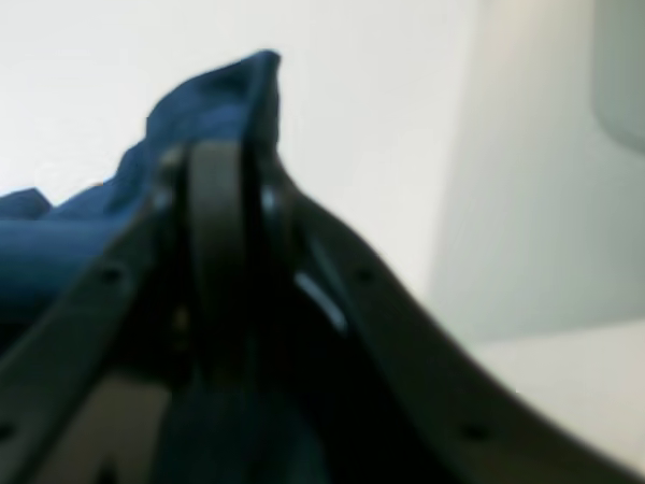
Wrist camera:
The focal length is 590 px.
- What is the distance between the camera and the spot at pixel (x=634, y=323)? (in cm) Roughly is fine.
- Approx. 38 centimetres
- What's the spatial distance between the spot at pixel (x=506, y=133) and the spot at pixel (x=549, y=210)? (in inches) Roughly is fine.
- Approx. 2 inches
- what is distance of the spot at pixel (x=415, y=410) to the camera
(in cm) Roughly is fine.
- Approx. 6 centimetres
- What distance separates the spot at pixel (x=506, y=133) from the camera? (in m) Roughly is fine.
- Approx. 0.41 metres
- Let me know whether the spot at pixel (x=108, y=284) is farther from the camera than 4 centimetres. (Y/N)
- Y
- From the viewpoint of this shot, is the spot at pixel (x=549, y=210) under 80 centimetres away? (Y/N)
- Y
